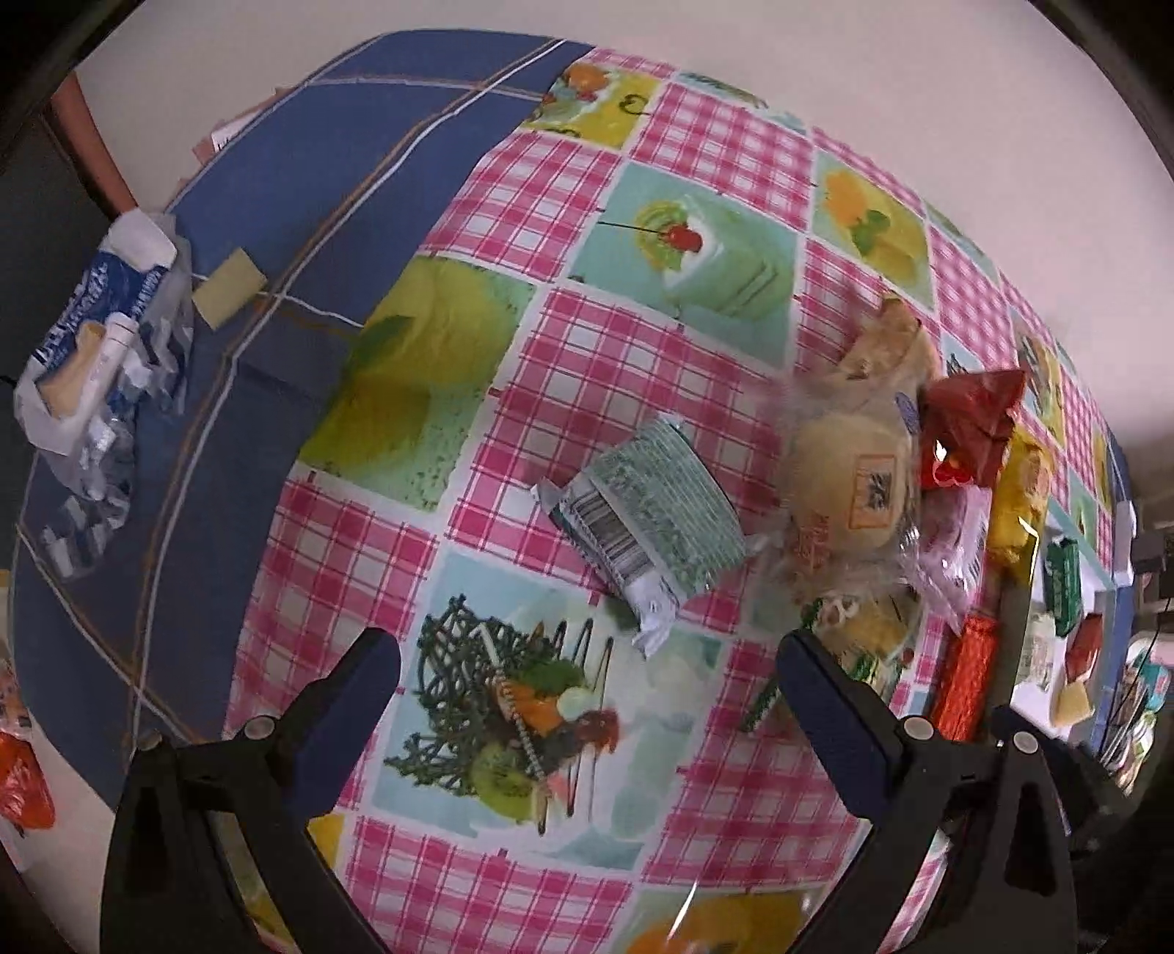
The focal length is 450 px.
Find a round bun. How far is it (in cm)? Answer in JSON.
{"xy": [848, 485], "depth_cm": 14.6}
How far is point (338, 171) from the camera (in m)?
0.192
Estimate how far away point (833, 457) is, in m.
0.149
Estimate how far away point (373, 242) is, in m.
0.185
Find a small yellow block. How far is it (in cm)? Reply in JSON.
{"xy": [230, 288], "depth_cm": 16.0}
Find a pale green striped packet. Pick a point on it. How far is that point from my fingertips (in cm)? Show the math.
Where the fingertips would meet: at (584, 621), depth ≈ 13.1 cm
Pale green striped packet: at (650, 529), depth ≈ 15.1 cm
Forward = object depth − fingertip depth = 15.1 − 13.1 = 2.0 cm
Right of the fingertips ≈ 2.2 cm
Down from the fingertips ≈ -2.6 cm
Straight-line distance = √(forward² + right² + down²) = √(2.0² + 2.2² + (-2.6)²) = 3.9 cm
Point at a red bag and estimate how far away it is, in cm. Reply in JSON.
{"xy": [969, 434], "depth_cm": 14.3}
